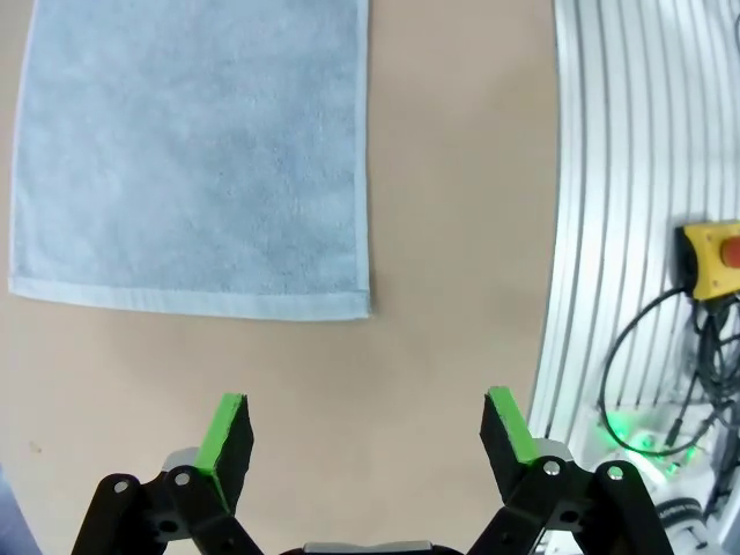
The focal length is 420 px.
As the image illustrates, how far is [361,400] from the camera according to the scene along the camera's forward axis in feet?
0.969

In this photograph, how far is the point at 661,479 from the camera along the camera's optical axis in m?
0.346

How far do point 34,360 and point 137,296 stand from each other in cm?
16.5

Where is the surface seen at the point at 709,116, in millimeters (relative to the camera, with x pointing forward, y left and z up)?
(356, -414, 205)

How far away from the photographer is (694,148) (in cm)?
36.6

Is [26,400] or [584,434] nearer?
[26,400]

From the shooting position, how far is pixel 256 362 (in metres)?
0.295

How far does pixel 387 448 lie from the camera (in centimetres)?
30.2

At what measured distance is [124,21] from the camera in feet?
0.820

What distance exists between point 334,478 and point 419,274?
17.6 cm

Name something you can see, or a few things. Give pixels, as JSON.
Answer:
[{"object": "red button", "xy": [732, 252]}]

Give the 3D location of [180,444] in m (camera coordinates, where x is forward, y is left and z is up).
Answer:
(0.315, 0.160, -0.137)

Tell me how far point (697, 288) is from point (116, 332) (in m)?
0.568

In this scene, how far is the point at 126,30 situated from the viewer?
0.252 metres

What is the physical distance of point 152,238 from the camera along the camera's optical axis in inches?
11.11

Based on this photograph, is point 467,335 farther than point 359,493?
No

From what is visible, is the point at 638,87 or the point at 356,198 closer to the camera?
the point at 356,198

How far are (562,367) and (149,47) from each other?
0.496 meters
